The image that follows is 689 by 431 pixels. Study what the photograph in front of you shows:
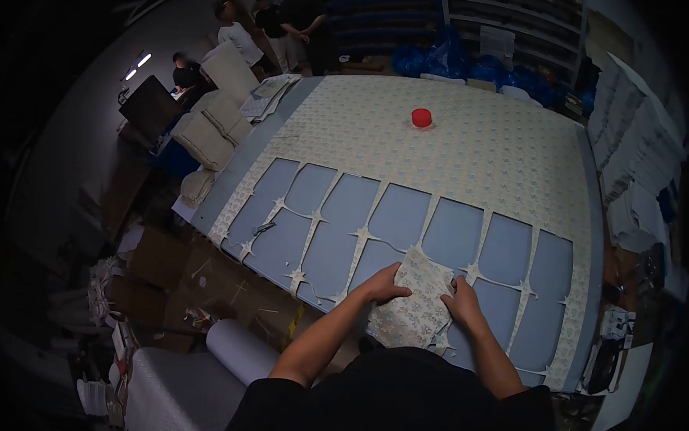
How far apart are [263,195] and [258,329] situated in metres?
1.22

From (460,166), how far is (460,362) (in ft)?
2.10

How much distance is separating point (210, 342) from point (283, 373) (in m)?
1.39

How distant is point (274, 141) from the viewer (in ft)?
3.60

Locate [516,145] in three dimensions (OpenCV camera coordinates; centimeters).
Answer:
(68.8, -27.8, 72.4)

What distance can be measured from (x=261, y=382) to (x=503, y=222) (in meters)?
0.76

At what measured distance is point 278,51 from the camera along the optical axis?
2867 millimetres

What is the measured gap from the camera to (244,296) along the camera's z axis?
1.78m

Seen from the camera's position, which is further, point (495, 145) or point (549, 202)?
point (495, 145)

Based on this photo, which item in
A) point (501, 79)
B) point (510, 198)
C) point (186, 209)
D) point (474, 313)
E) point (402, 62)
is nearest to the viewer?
point (474, 313)

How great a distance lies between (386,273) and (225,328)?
56.60 inches

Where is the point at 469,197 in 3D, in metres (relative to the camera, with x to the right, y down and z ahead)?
(0.413, -0.060, 0.700)

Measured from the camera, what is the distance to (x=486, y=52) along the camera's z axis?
1845 mm

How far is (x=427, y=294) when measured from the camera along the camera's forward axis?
58.2 cm

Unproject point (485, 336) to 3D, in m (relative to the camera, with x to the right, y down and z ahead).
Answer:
(0.311, 0.263, 0.397)

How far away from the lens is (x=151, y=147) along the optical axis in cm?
188.6

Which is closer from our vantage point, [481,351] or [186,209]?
[481,351]

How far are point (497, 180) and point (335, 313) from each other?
681 millimetres

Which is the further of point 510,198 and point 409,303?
point 510,198

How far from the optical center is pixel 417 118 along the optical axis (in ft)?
2.92

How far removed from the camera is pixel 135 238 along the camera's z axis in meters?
1.66

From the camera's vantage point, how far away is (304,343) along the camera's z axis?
40.2 cm

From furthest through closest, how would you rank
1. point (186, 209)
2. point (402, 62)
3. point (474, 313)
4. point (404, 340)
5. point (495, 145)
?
point (402, 62) → point (186, 209) → point (495, 145) → point (404, 340) → point (474, 313)
